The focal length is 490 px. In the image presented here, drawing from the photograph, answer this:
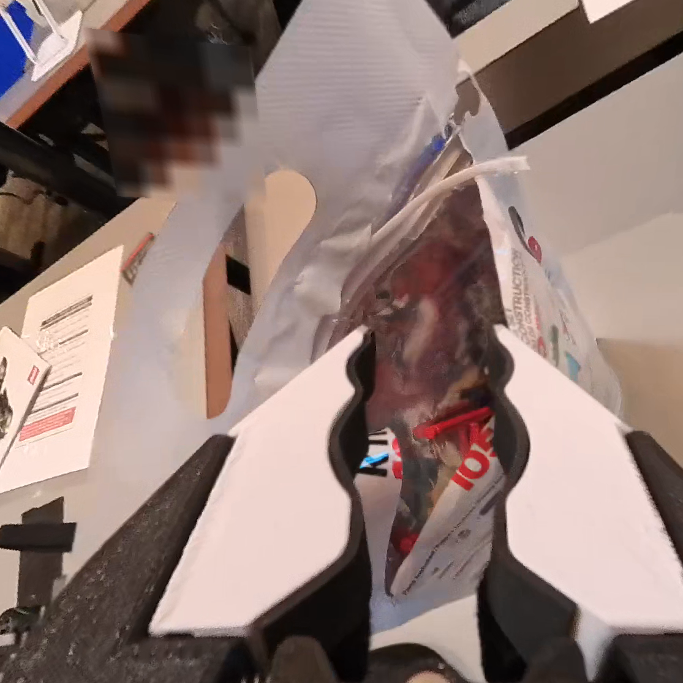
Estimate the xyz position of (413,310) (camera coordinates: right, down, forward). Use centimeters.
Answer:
(2.8, -0.9, 17.4)

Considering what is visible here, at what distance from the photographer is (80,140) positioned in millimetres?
2346

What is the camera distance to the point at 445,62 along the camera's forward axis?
15.8 cm

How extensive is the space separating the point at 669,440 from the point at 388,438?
0.24m

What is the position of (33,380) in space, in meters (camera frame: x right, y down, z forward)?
(-0.374, 0.060, 0.716)

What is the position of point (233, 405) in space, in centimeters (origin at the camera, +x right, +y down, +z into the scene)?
(-2.9, 2.0, 15.0)

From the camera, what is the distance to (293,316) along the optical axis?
0.540 ft

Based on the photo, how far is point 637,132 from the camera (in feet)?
1.25

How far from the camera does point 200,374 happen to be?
51.5cm

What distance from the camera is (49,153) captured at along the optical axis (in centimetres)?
80.7

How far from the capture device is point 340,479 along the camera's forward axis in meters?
0.08

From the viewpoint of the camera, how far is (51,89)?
5.778 feet

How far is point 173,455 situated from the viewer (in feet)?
0.43
